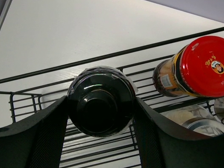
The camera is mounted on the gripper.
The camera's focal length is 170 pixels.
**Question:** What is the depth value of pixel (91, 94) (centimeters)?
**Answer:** Close to 12.5 cm.

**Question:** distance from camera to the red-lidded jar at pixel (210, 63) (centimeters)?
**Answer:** Around 17.2 cm.

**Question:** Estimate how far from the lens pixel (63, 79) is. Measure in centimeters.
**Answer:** It's about 44.4 cm away.

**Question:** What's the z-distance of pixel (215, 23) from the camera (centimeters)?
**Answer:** About 46.1 cm from the camera.

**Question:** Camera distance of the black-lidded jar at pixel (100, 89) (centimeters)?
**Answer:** Somewhere near 13.0 cm.

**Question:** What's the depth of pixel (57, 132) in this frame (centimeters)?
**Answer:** Pixel (57, 132) sits about 10.8 cm away.

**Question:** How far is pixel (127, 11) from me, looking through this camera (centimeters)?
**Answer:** That's 46.0 cm.

